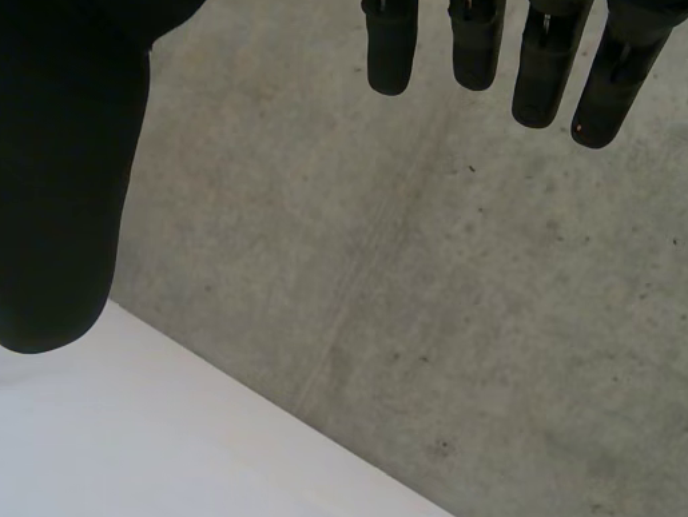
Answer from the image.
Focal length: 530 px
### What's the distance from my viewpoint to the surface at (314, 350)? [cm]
The range from the camera to the surface at (314, 350) is 76.3 centimeters.

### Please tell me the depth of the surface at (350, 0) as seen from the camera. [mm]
The estimated depth of the surface at (350, 0) from the camera is 767 millimeters.

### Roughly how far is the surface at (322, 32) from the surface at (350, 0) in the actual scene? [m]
Taking depth into account, the surface at (322, 32) and the surface at (350, 0) are 0.059 meters apart.

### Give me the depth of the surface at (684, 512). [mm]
Seen from the camera, the surface at (684, 512) lies at a depth of 600 millimeters.

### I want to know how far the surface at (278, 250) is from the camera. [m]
The distance from the camera to the surface at (278, 250) is 0.788 meters.

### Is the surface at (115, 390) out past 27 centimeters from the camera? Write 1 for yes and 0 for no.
1

